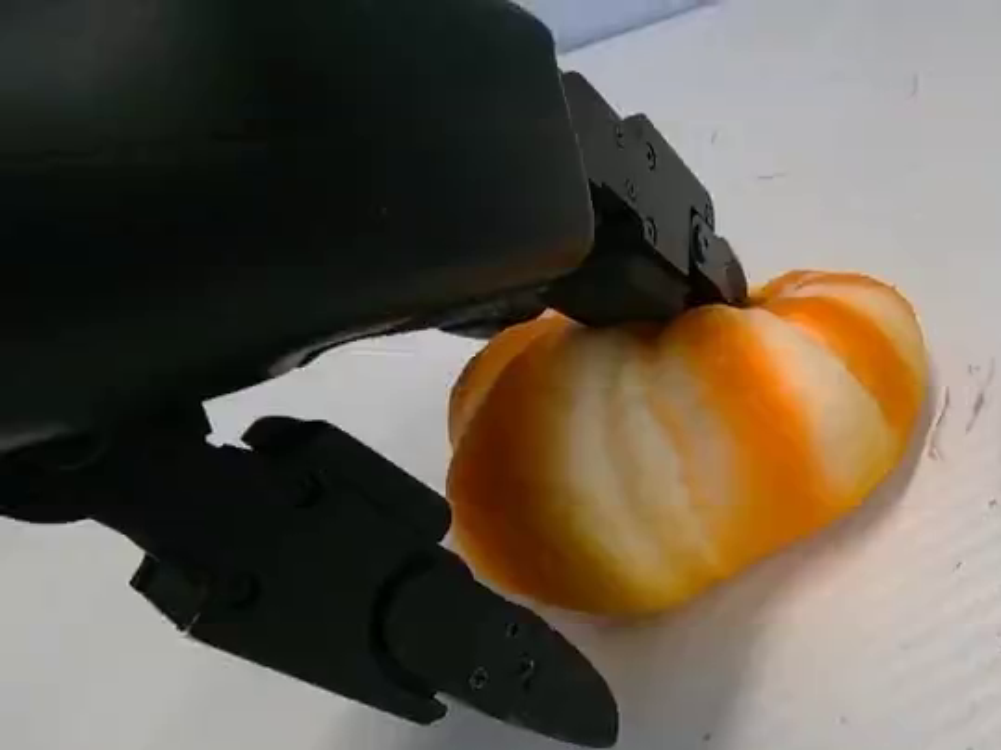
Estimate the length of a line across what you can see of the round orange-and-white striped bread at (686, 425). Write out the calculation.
Real size ≈ 5.1 cm
Endpoints: (668, 323), (714, 582)
Size in pixels = √((714 - 668)² + (582 - 323)²) = 263 px
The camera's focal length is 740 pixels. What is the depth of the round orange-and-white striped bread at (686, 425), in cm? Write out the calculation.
Depth = focal length × real size / size in pixels = 740 × 5.1 / 263 = 14.3 cm
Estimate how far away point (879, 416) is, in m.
0.145
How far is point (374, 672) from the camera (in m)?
0.089
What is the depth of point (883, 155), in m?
0.247
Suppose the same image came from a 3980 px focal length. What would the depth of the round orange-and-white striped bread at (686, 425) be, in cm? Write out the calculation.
Depth = focal length × real size / size in pixels = 3980 × 5.1 / 263 = 77.2 cm
